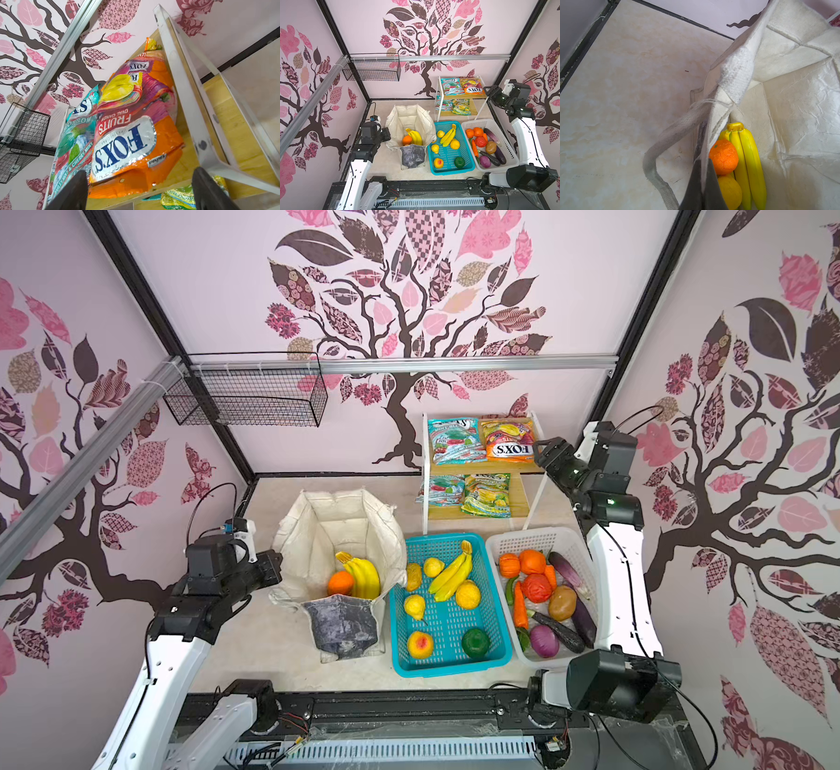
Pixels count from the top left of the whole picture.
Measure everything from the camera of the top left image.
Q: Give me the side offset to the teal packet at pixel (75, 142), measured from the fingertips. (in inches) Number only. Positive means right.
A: -3.6
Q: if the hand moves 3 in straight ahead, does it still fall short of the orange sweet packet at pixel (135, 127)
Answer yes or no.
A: no
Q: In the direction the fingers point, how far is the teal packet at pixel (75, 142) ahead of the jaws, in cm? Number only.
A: 11.6
